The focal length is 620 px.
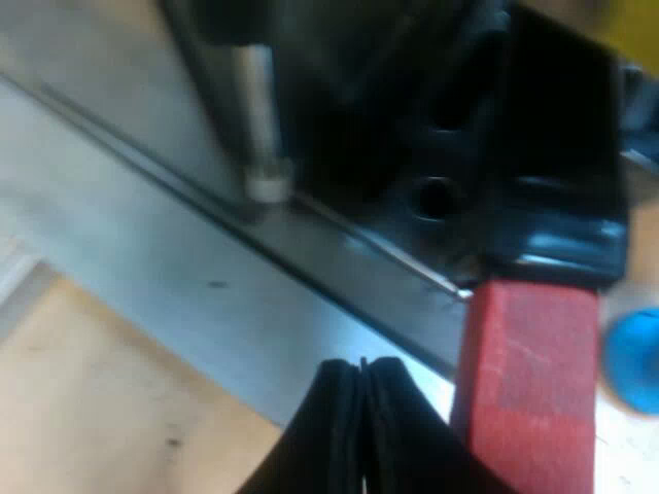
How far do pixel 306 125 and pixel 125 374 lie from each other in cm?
14.0

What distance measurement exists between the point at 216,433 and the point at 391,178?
136mm

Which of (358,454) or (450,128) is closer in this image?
(358,454)

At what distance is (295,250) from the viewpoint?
252 millimetres

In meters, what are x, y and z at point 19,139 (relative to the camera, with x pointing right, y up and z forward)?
(-0.135, 0.052, 0.267)

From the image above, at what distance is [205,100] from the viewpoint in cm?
19.4

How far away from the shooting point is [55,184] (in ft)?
0.858

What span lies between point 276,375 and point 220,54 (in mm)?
123

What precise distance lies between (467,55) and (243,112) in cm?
12.1

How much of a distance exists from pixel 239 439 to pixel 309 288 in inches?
3.19

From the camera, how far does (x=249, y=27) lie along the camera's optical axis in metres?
0.143

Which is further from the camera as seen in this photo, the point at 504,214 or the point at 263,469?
the point at 504,214

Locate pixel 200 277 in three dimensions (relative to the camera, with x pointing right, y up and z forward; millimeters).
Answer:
(-55, -6, 250)

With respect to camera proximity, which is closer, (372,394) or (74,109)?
(372,394)

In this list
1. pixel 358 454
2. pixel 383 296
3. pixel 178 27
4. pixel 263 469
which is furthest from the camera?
pixel 383 296

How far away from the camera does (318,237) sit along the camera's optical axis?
0.252 meters

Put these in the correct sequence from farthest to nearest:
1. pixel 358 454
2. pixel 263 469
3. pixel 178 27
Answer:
pixel 178 27
pixel 358 454
pixel 263 469

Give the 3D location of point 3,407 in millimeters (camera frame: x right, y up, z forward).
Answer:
(-150, -65, 283)

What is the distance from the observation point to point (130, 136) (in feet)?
0.864

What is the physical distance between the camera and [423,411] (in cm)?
9.3

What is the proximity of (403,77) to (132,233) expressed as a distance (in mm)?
131

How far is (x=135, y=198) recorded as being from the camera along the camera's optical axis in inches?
10.22

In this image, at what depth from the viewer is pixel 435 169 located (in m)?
0.256
